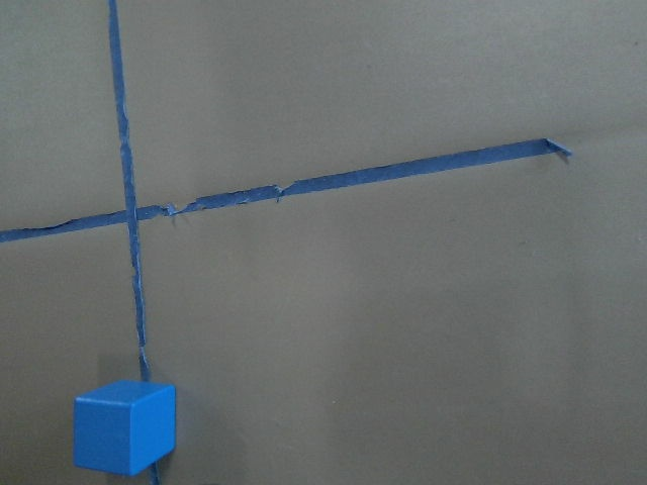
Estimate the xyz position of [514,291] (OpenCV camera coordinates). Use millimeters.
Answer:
(119, 32, 294)

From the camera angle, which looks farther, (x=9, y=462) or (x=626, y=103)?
(x=9, y=462)

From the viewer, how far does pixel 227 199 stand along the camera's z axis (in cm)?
35.0

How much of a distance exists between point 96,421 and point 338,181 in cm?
23.3

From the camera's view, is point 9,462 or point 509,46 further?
point 9,462

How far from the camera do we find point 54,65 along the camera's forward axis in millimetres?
399

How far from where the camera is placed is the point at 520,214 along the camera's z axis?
0.963ft

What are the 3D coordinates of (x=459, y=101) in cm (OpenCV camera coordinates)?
(8.8, -9.1, 30.6)

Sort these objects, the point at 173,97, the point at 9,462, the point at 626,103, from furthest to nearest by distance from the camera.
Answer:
the point at 9,462
the point at 173,97
the point at 626,103

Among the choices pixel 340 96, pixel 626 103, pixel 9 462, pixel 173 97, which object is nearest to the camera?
pixel 626 103

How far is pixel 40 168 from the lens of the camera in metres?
0.400

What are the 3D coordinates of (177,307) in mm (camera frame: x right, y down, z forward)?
(-113, 51, 360)

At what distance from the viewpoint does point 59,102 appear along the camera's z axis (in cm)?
39.7

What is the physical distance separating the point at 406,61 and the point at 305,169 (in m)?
0.100

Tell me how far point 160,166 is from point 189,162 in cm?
2.6

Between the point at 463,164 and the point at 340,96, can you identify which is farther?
the point at 340,96

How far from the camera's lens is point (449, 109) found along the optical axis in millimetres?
307

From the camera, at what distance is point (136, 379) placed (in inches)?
14.52

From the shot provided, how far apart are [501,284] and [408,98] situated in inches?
5.38

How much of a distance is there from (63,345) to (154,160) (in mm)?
174

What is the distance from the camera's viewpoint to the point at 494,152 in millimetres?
299

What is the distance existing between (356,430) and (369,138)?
0.200 meters

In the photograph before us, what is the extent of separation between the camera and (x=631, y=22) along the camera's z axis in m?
0.279
